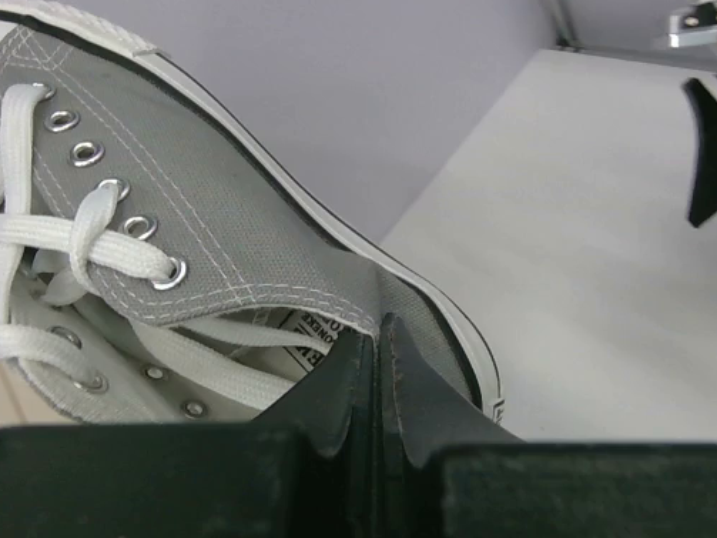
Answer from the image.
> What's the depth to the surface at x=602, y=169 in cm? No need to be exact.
78 centimeters
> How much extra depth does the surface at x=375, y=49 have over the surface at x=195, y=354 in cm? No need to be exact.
66 centimeters
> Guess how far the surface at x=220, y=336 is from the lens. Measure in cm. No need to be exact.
14 centimeters
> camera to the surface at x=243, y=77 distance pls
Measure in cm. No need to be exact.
70 centimeters
